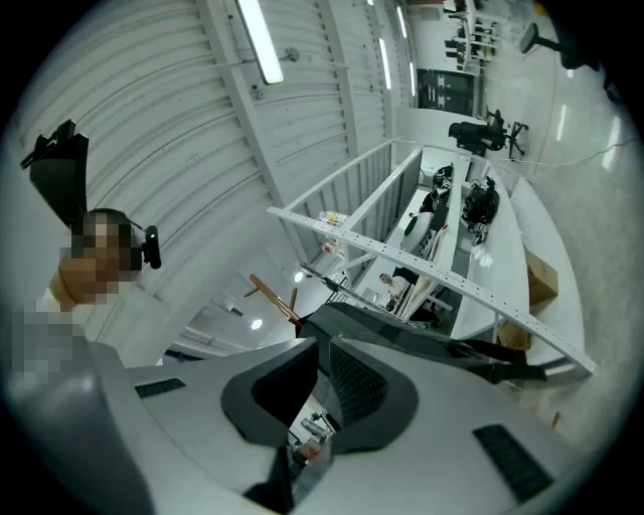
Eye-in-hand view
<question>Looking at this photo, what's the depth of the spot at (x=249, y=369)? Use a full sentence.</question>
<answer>The camera depth at the spot at (x=249, y=369) is 5.5 centimeters.</answer>
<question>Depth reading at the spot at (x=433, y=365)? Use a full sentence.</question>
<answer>From where the picture was taken, the spot at (x=433, y=365) is about 5.4 centimeters away.</answer>
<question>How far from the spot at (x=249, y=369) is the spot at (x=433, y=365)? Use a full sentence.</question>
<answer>Between the spot at (x=433, y=365) and the spot at (x=249, y=369), the distance is 8.5 centimeters.</answer>
